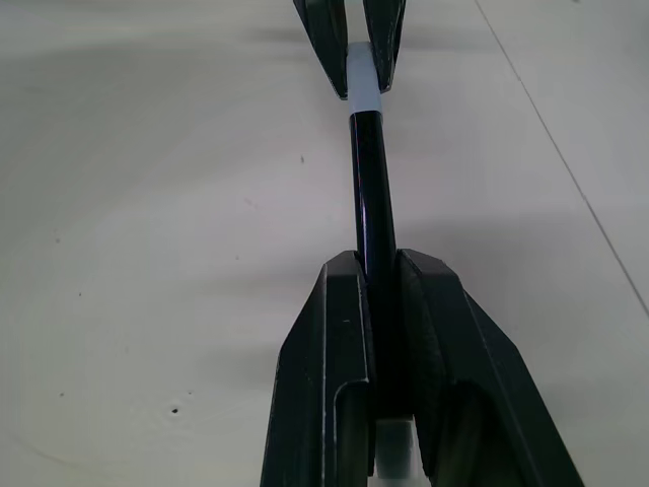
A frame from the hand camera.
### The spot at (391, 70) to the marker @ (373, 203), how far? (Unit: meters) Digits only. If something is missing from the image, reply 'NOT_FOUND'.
0.048

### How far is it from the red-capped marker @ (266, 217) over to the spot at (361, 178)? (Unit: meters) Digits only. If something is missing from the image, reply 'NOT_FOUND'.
NOT_FOUND

